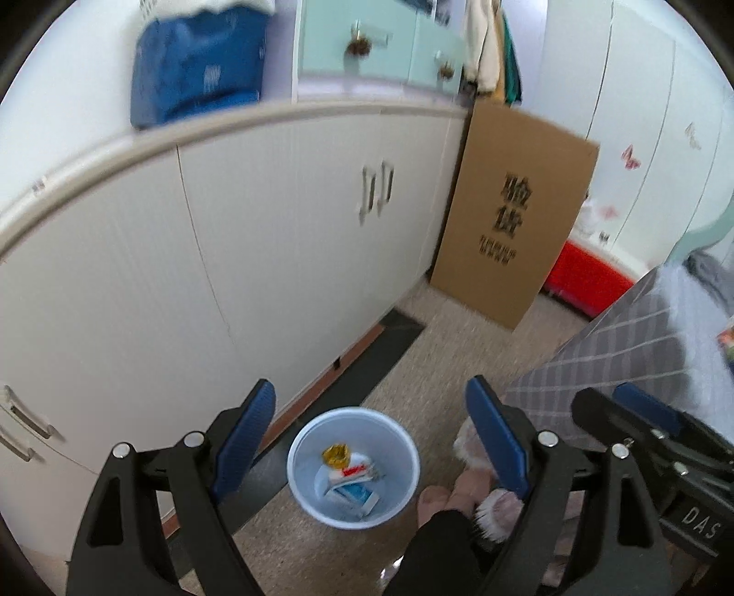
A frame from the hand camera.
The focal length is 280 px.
As the crow flies, the bin @ x=303, y=440 to point x=408, y=321 is 27.2 in.
Of point x=339, y=333 and the bin @ x=303, y=440, the one with the larger depth is point x=339, y=333.
Seen from the camera, point x=408, y=321 lies at a depth of 43.2 in.
The estimated distance from point x=271, y=87 to point x=314, y=163 is 8.8 in.
In this image, the depth of point x=271, y=87 is roughly 15.7 in.
In camera coordinates, point x=369, y=479 has a depth of 24.6 in.
The scene depth at point x=355, y=338 is 36.1 in.
In camera coordinates, point x=314, y=163 has a depth of 15.7 in.
